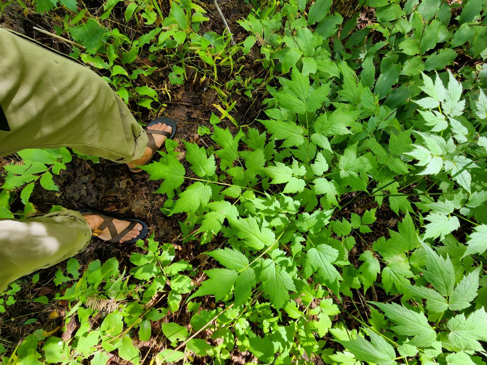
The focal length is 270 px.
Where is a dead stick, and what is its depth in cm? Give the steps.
Position in the image: (59, 38)
Endpoints: (32, 26), (85, 48)
Span in the image = sqrt((85 - 32)**2 + (48 - 26)**2) = 57 px
Real span ~ 17.5 cm
Distance = focal length * real span / span in the image = 270 * 17.5 / 57 = 82.9 cm
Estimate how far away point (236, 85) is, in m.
0.998
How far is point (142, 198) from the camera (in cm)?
96.3
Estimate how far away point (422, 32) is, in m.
0.808
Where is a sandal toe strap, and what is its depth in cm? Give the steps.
Position in the image: (122, 233)
Endpoints: (108, 241), (136, 222)
Span in the image = sqrt((136 - 108)**2 + (241 - 222)**2) = 34 px
Real span ~ 11.6 cm
Distance = focal length * real span / span in the image = 270 * 11.6 / 34 = 92.1 cm
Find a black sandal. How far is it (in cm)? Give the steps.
Position in the image: (114, 228)
Endpoints: (79, 212), (146, 235)
Span in the image = sqrt((146 - 79)**2 + (235 - 212)**2) = 71 px
Real span ~ 24.0 cm
Distance = focal length * real span / span in the image = 270 * 24.0 / 71 = 91.3 cm
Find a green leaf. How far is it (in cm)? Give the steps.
Position in the image: (409, 323)
Endpoints: (370, 301), (433, 341)
Span in the image = sqrt((433 - 370)**2 + (341 - 301)**2) = 75 px
Real span ~ 14.1 cm
Distance = focal length * real span / span in the image = 270 * 14.1 / 75 = 50.8 cm
